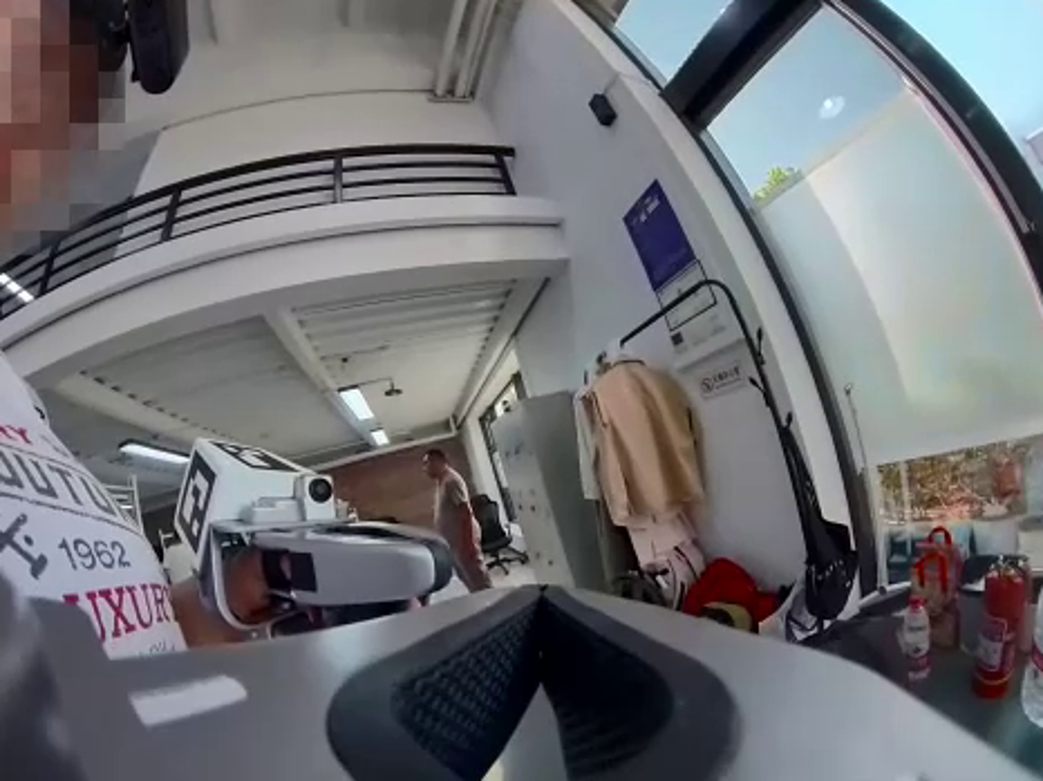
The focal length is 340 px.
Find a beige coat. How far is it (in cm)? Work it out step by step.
Location: (639, 412)
Edge pixels: (630, 362), (660, 520)
Span in pixels = sqrt((660 - 630)**2 + (520 - 362)**2) = 161 px
Physical span ~ 76.5 cm
Depth = focal length * physical span / span in pixels = 340 * 76.5 / 161 = 161.6 cm
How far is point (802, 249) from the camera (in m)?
1.226
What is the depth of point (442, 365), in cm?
420.5
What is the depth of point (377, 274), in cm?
175.7
